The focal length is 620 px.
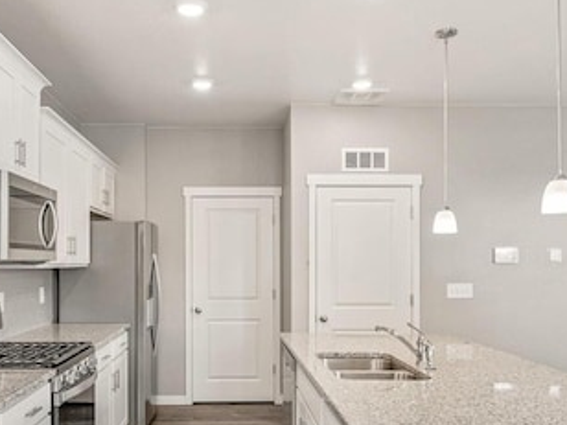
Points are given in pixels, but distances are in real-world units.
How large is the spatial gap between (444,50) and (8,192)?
2.68m

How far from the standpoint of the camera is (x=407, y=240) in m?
5.31

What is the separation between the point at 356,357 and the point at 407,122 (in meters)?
2.66

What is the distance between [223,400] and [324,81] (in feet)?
10.2

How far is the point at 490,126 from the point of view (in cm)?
549

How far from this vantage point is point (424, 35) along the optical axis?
3.74 metres

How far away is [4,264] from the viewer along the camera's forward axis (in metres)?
2.75

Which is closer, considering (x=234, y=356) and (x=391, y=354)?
(x=391, y=354)

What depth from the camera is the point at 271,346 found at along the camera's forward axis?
19.4 feet

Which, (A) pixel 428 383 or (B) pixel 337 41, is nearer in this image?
(A) pixel 428 383

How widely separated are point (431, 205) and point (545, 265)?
1084 mm

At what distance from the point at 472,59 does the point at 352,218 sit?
1580 mm

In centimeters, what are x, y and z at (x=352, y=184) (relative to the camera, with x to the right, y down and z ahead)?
(55, -22, 528)

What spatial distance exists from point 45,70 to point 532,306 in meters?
4.27

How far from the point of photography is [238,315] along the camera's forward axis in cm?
590

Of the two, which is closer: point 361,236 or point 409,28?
point 409,28

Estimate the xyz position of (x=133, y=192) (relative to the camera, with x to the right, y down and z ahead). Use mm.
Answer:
(-1433, -189, 5780)

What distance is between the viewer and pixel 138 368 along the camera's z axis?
4753mm

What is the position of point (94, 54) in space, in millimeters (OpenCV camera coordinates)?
(-1180, -980, 3825)

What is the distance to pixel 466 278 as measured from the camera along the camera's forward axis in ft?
17.5

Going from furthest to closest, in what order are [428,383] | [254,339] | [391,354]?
1. [254,339]
2. [391,354]
3. [428,383]

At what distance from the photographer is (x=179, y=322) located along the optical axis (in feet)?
19.0

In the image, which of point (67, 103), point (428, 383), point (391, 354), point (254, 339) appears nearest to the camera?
point (428, 383)
